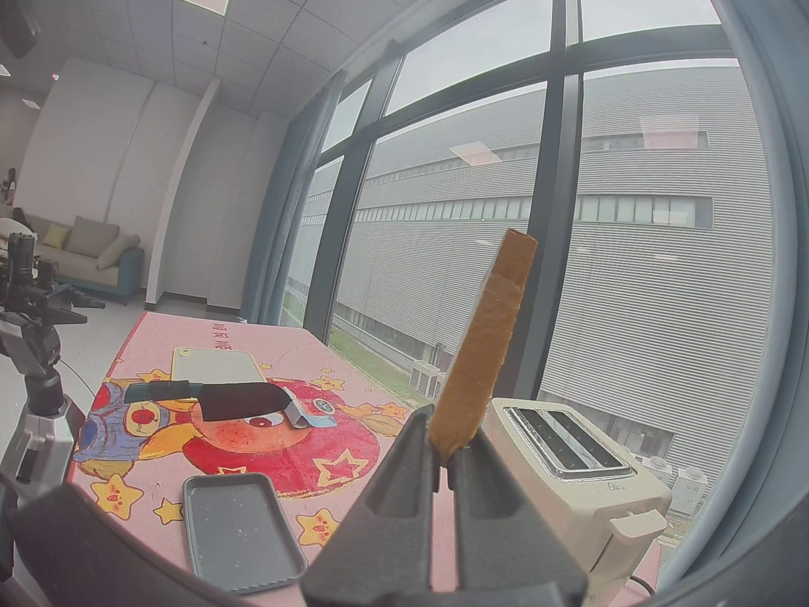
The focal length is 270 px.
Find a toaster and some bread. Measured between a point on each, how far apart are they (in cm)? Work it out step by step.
Toaster: pixel (571, 472), depth ≈ 18.7 cm
Bread: pixel (484, 341), depth ≈ 7.1 cm
Offset in the image plane ≈ 18.1 cm
Depth offset = 18.7 − 7.1 = 11.6 cm
Distance = √(offset in the image plane² + depth offset²) = √(18.1² + 11.6²) = 21.5 cm
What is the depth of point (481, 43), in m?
1.22
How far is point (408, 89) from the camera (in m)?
1.66
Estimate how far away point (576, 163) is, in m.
0.78
